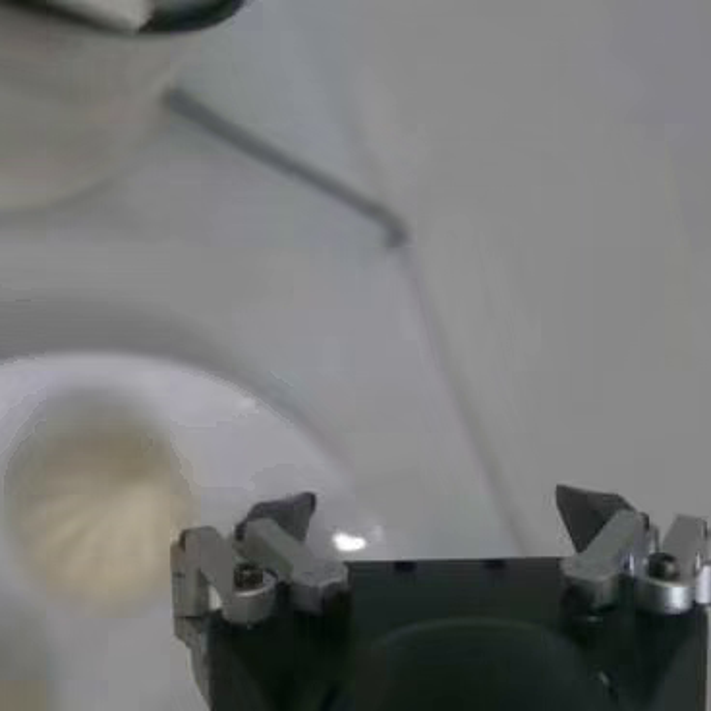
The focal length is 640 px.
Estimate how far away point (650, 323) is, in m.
0.452
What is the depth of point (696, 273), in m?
0.429
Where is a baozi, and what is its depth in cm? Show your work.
Position in the image: (91, 493)
Edge pixels: (59, 594), (129, 416)
Size in pixels = √((129 - 59)² + (594 - 416)²) = 191 px
Real size ≈ 9.0 cm
Distance = focal length · real size / size in pixels = 640 · 9.0 / 191 = 30.2 cm
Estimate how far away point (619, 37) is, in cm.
44.4
